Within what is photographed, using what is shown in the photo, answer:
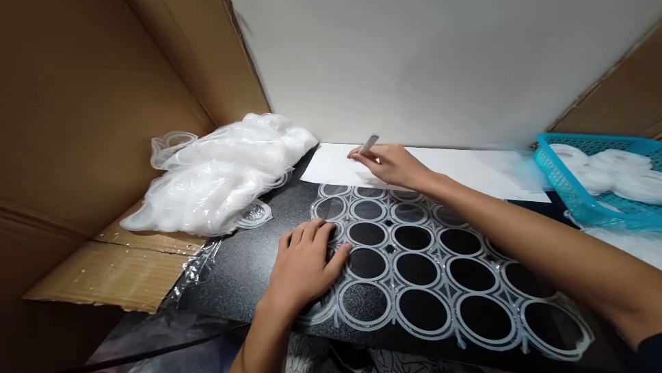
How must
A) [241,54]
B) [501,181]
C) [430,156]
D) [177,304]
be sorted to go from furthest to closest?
[430,156] → [501,181] → [241,54] → [177,304]

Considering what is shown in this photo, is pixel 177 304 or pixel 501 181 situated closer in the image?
pixel 177 304

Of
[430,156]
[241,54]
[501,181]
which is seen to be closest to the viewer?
[241,54]

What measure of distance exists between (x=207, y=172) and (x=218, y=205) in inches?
3.27

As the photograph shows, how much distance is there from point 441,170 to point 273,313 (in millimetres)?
491

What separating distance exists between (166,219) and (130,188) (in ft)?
0.431

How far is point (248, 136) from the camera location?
457mm

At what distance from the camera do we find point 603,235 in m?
0.301

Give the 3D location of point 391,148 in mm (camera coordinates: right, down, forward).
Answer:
(93, -77, 323)

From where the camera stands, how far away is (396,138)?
54.4cm

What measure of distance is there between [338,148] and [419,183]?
1.032 feet

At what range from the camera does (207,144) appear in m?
0.375

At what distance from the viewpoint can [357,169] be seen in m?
0.487

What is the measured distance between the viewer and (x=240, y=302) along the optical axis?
0.964 ft

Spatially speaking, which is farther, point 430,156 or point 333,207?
point 430,156

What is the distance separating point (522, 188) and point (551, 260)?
11.46 inches

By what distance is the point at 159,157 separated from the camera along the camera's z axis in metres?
0.428

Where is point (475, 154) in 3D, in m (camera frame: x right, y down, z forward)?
(0.360, -0.105, 0.523)

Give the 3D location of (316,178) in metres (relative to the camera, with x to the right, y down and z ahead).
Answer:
(-0.032, -0.025, 0.468)

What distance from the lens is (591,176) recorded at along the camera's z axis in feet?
1.240

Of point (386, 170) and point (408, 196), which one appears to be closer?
point (386, 170)

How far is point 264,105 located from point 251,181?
24.9 centimetres

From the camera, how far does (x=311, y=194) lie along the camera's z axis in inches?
17.13
